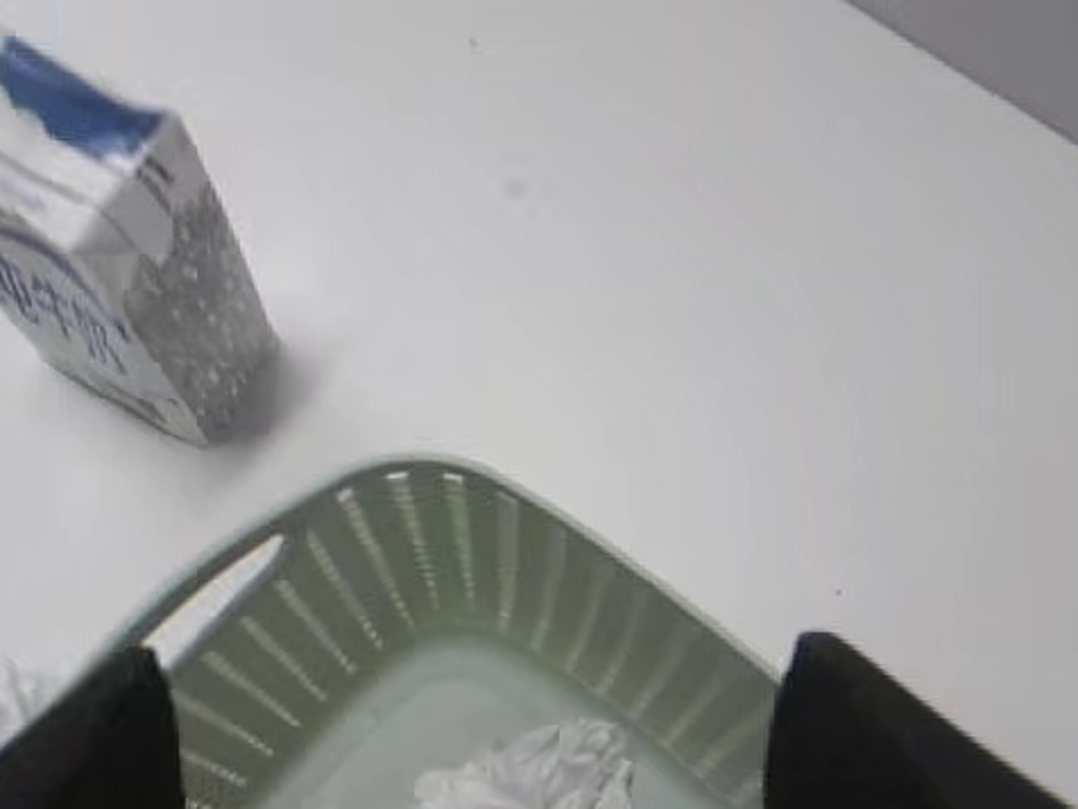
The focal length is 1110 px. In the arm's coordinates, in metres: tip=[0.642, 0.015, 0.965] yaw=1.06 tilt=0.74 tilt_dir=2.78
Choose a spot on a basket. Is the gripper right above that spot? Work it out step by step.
Basket: at (445, 547)
Where the gripper would land: (560, 802)
Gap right in the image ≈ -0.022 m
Gap up in the image ≈ 0.056 m
Image right, in the arm's axes = (cos(yaw), sin(yaw)) = (cos(1.06), sin(1.06)) = (0.489, 0.872)
Image up, in the arm's axes = (-sin(yaw), cos(yaw)) = (-0.872, 0.489)
Move = gap right × image right + gap up × image up = -0.022 × (0.489, 0.872) + 0.056 × (-0.872, 0.489) = (-0.060, 0.008) m
Goal = tip + move = (0.642, 0.015) + (-0.060, 0.008) = (0.582, 0.023) m
Length of the move = √((-0.060)² + 0.008²) = 0.061 m
Lined up (within 0.02 m)? 0.061 ≥ 0.02, so no
